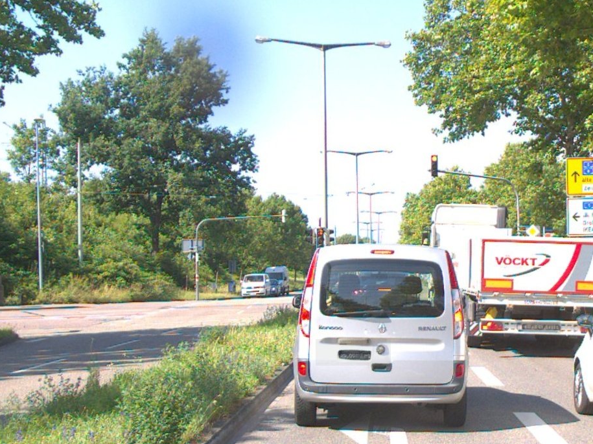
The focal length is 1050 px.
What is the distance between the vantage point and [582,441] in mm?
9396

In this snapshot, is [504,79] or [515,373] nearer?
[515,373]

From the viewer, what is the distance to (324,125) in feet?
136

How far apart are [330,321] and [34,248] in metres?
57.2

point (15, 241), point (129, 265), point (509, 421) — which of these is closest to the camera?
point (509, 421)

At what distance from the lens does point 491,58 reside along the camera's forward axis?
34063 millimetres

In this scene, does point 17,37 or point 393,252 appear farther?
point 17,37

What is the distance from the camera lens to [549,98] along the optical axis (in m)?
39.4

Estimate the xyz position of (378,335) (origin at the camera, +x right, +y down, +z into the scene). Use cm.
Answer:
(78, 103, 988)

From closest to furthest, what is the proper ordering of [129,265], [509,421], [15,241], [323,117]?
[509,421] → [323,117] → [15,241] → [129,265]

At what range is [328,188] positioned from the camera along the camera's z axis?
41.5 meters

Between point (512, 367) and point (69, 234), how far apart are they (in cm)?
6512

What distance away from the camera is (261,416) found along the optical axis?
11.3m

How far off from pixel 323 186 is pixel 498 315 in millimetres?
21311

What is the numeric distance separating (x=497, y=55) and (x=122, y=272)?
3923 cm

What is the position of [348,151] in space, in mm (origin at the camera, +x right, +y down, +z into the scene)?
(3865, -4924, 77456)

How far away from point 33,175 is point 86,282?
12.7 meters

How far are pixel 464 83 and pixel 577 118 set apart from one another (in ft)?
18.5

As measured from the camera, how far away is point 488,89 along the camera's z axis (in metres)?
33.7

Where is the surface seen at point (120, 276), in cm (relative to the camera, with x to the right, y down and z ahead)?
(-1106, 334, 6745)

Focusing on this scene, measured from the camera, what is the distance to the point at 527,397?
41.6 feet

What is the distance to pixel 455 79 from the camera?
33.8m

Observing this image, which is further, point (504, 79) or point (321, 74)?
point (321, 74)
